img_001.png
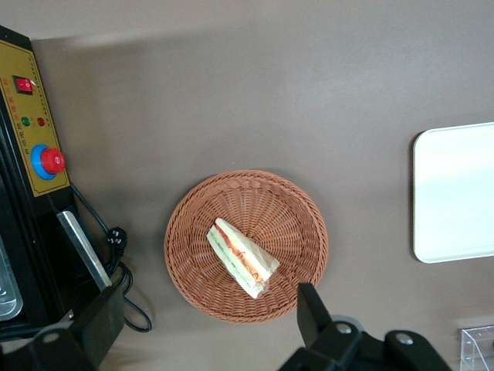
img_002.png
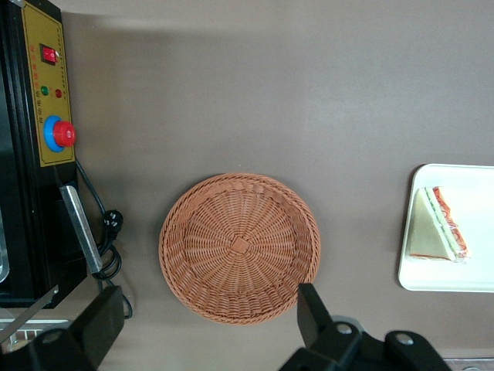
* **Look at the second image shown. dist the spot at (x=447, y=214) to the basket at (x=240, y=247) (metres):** 0.390
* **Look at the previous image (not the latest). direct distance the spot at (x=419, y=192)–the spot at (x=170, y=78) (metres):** 0.506
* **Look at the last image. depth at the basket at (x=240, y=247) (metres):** 0.579
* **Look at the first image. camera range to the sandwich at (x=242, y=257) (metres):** 0.495
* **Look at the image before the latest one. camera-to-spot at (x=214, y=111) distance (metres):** 0.535
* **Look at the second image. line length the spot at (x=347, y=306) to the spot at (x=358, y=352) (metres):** 0.593
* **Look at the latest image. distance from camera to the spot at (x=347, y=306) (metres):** 0.630
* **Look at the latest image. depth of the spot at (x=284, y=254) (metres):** 0.586
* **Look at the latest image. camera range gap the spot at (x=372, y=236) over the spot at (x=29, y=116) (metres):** 0.184
